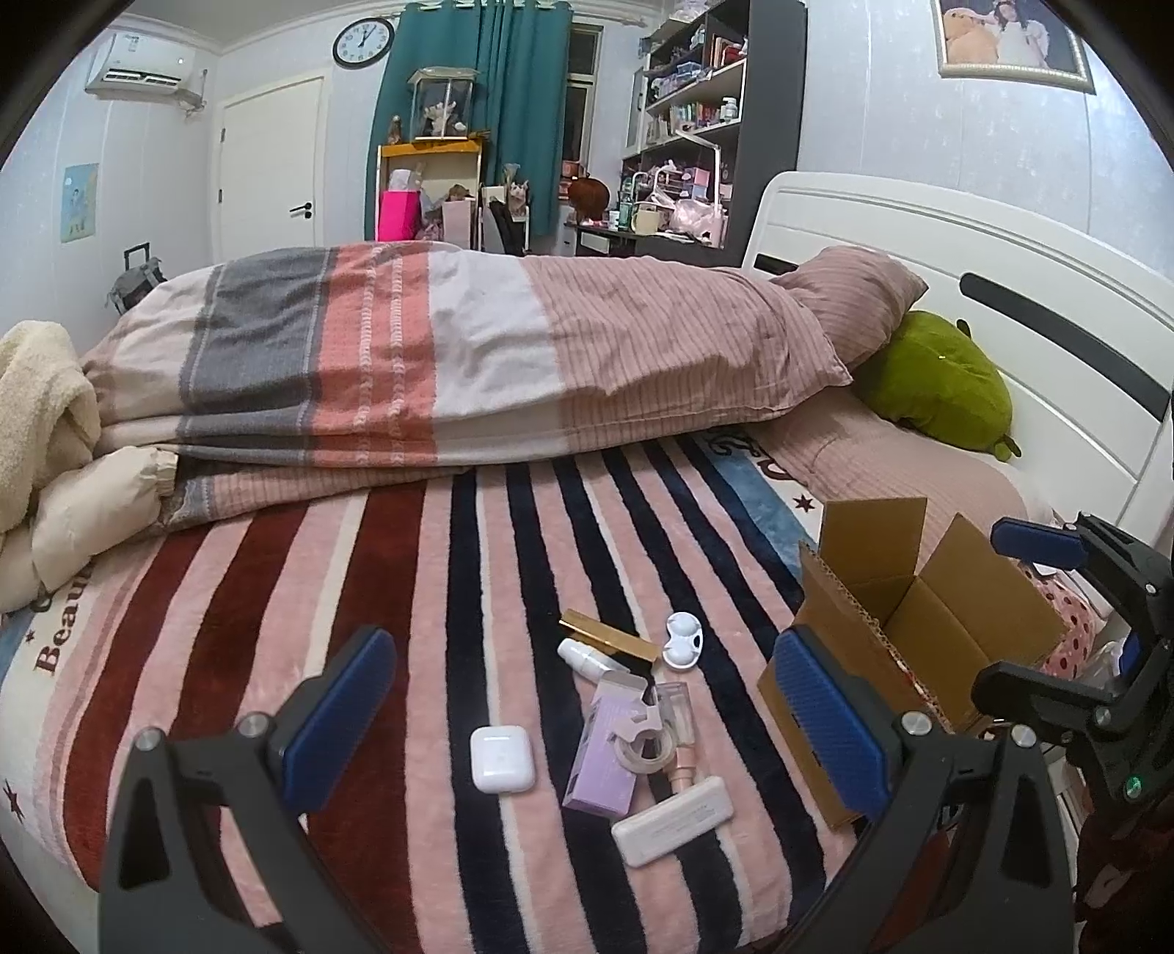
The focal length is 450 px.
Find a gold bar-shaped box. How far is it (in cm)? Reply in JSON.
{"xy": [604, 637], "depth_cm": 36.7}
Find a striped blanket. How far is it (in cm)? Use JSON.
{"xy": [382, 587], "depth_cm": 39.9}
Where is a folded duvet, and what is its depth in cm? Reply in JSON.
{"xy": [456, 352], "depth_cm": 53.7}
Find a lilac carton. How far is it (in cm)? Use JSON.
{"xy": [604, 756], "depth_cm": 26.6}
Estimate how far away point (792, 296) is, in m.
0.624
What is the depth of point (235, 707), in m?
0.255
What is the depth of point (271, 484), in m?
0.454
